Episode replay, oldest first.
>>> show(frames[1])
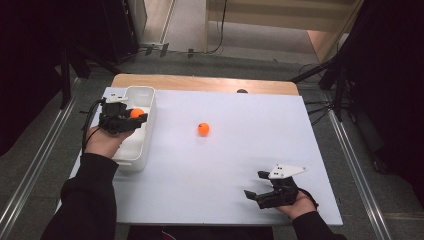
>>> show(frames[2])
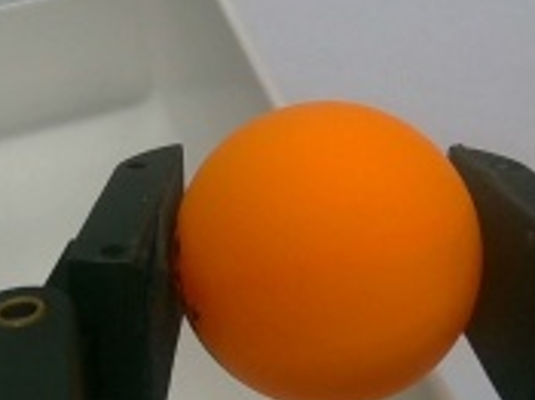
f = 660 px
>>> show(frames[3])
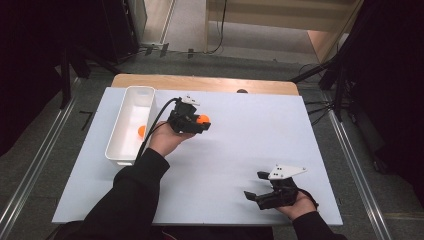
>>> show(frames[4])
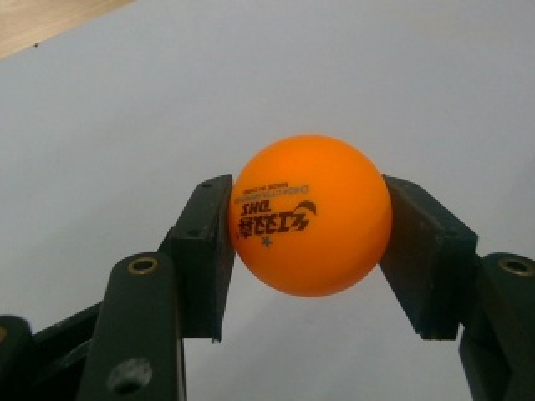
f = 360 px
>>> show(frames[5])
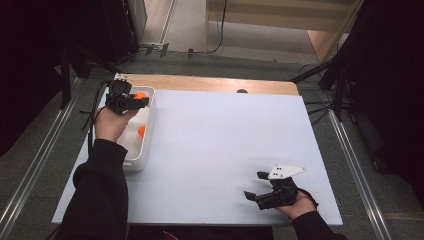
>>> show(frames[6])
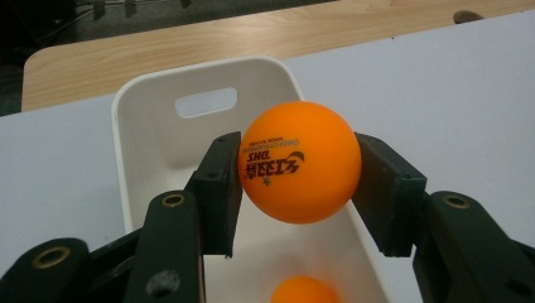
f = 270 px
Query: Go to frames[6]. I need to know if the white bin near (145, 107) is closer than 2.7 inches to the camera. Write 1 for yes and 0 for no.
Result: 0
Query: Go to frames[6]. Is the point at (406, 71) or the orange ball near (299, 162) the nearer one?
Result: Pretty sure it's the orange ball near (299, 162).
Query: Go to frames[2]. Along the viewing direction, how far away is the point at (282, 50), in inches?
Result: Depth: 11.5 inches.
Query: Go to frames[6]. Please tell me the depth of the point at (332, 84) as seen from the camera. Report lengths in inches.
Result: 11.2 inches from the camera.
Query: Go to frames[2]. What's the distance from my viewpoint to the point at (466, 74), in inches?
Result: The camera is 11.5 inches from the point at (466, 74).
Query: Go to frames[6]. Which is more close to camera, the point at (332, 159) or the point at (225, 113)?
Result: The point at (332, 159) is closest.
